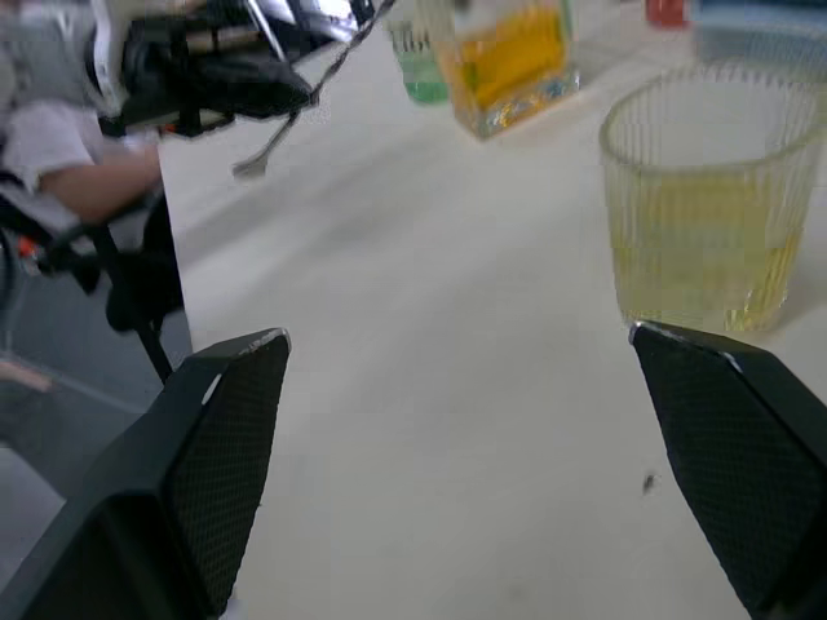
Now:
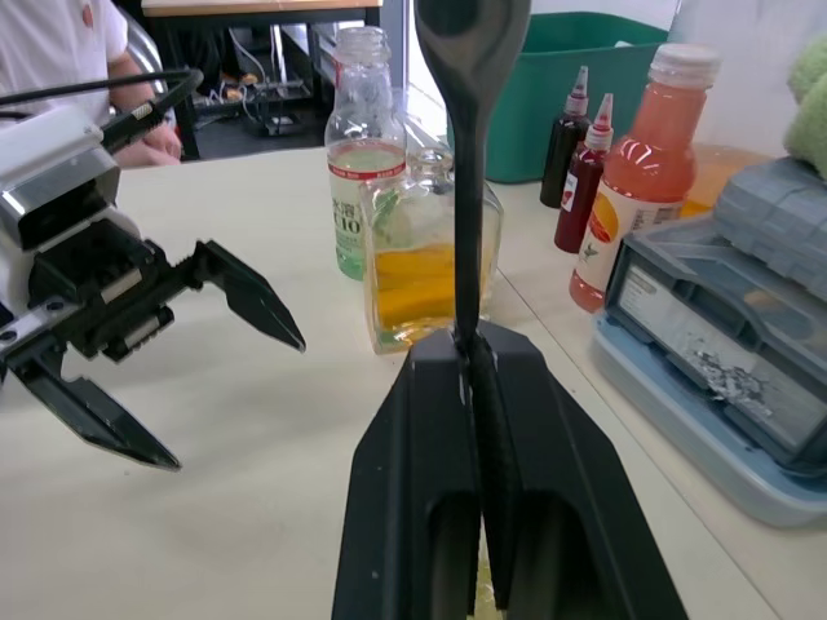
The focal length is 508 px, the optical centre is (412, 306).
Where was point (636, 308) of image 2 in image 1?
out of view
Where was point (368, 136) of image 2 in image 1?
out of view
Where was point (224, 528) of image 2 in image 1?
[414, 292]
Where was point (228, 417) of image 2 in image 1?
[376, 229]
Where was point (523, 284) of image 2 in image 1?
[599, 41]
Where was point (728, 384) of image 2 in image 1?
out of view
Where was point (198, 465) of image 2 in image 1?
[369, 264]
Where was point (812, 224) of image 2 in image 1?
out of view
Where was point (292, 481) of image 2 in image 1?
[456, 243]
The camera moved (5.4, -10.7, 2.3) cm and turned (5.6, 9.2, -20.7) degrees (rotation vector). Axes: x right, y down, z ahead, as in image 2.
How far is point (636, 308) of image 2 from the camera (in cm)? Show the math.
Same point in image 1: out of view, so can't triangulate
Depth ≈ 34.5 cm
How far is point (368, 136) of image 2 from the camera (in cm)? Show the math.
Same point in image 1: out of view, so can't triangulate
Depth ≈ 38.6 cm
